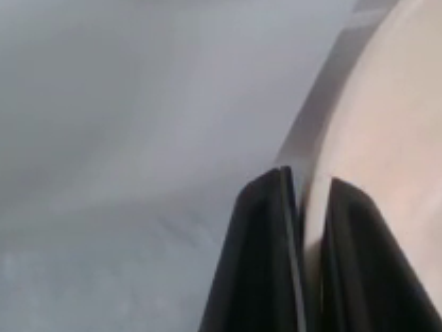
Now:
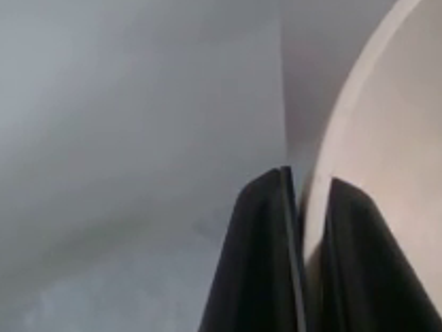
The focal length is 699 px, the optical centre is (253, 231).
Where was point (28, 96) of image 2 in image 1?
[126, 90]
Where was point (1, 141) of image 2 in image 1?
[83, 120]
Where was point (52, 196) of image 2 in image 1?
[82, 171]
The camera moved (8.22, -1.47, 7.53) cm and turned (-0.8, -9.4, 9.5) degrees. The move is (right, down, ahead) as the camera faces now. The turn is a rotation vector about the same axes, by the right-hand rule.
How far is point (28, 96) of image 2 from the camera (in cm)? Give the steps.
Same point in image 1: (126, 90)
Lens distortion: small
Corrected for the turn = (126, 90) rotated by (0.8, 9.4, -9.5) degrees = (219, 96)
Shift in x = 219 - 28 = 191 px
Pixels from centre = 219 - 253 = -34 px
Depth = (focal length * move right - pixels from centre * move ahead) / shift = (699 * 8.22 - (-34) * 7.53) / 191 = (5745.78 - (-256.02)) / 191 = 6001.8 / 191 = 31.4 cm
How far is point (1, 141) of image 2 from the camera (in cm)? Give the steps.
Same point in image 1: (83, 120)
Lens distortion: small
Corrected for the turn = (83, 120) rotated by (0.8, 9.4, -9.5) degrees = (184, 133)
Shift in x = 184 - 1 = 183 px
Pixels from centre = 184 - 253 = -69 px
Depth = (focal length * move right - pixels from centre * move ahead) / shift = (699 * 8.22 - (-69) * 7.53) / 183 = (5745.78 - (-519.57)) / 183 = 6265.35 / 183 = 34.2 cm
